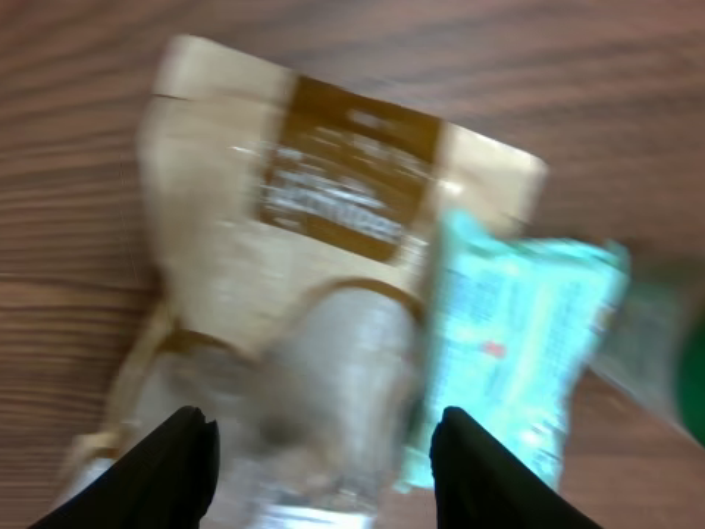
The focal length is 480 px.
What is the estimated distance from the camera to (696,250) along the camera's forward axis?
229 millimetres

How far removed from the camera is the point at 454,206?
0.653ft

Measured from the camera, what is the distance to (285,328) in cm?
18.0

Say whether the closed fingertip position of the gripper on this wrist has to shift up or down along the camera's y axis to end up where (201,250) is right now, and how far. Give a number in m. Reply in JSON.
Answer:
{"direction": "up", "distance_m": 0.039}

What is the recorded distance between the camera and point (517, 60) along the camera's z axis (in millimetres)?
201

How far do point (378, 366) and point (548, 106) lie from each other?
0.425 ft

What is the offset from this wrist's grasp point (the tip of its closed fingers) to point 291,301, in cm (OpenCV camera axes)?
(-1.3, -2.0, 8.4)

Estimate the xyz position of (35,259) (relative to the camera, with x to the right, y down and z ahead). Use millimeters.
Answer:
(-134, -2, 190)

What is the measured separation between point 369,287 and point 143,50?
12.9cm

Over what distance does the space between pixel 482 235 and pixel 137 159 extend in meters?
0.140

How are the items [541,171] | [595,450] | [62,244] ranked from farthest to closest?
[595,450] > [541,171] > [62,244]

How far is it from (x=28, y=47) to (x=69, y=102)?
0.025 m

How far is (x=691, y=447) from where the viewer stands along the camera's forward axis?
0.824 feet

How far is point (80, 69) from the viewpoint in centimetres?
17.8

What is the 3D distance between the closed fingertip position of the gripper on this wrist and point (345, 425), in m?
0.104

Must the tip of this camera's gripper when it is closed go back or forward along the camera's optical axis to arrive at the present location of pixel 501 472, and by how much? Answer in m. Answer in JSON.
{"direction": "back", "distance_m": 0.026}

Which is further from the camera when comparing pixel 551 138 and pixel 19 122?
pixel 551 138

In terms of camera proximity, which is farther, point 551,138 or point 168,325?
point 551,138

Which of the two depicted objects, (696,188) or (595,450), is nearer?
(696,188)

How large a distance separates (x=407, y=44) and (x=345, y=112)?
3.9 centimetres

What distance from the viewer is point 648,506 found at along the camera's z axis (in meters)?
0.255

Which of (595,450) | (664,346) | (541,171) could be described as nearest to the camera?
(664,346)

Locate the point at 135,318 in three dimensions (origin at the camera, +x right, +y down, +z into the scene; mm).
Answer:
(-95, 23, 201)

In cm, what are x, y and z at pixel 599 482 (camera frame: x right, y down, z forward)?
(12.3, 10.9, 24.9)

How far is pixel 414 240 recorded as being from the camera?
0.195 metres

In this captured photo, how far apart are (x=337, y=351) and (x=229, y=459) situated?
5.8 cm

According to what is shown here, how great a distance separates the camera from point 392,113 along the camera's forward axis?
0.194m
